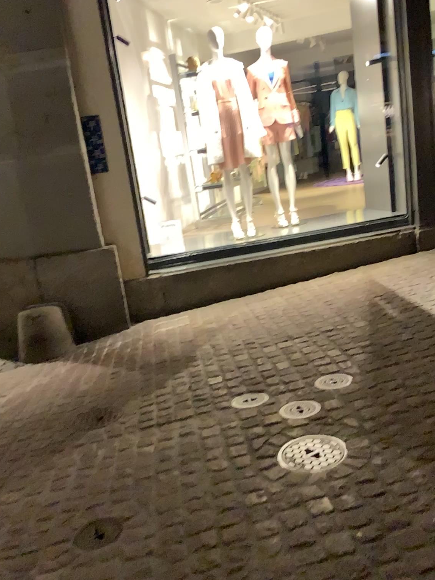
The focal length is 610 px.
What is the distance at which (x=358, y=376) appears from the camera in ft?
10.8

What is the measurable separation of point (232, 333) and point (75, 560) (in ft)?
7.78

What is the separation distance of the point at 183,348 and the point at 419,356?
1.65 metres

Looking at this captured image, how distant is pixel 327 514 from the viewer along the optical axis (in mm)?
2153

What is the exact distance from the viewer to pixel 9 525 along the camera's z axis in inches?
99.5

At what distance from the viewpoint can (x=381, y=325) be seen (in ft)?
13.0

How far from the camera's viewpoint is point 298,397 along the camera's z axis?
10.5 ft

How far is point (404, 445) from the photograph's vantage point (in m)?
2.50

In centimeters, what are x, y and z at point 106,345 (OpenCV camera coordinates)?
(-87, 43, 475)

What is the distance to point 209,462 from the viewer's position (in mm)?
2698

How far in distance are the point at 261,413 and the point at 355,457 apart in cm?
68

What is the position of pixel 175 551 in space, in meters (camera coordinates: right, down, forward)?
(-0.15, 0.92, 2.12)

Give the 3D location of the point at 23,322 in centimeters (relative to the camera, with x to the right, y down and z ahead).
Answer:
(-157, 26, 492)

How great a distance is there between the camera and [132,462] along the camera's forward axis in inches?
112

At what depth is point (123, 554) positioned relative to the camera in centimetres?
216
